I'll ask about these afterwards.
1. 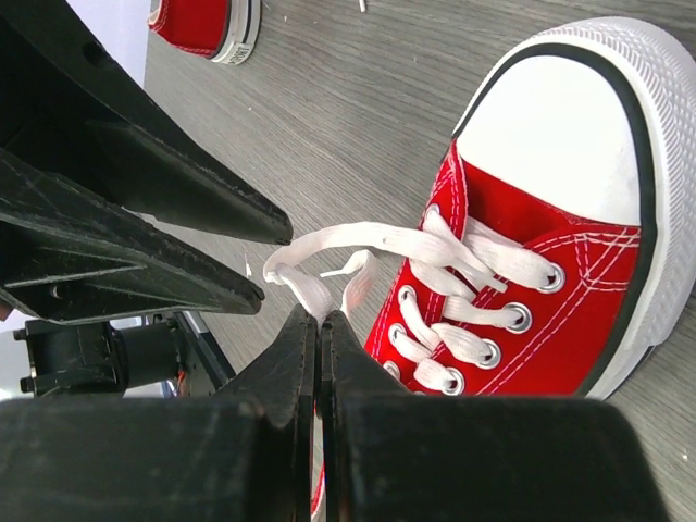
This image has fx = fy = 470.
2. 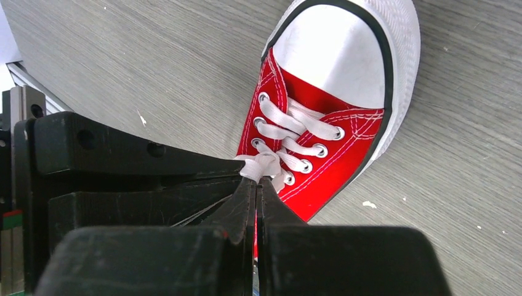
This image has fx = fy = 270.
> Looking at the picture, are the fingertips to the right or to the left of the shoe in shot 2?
left
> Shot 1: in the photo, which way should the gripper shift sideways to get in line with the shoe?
left
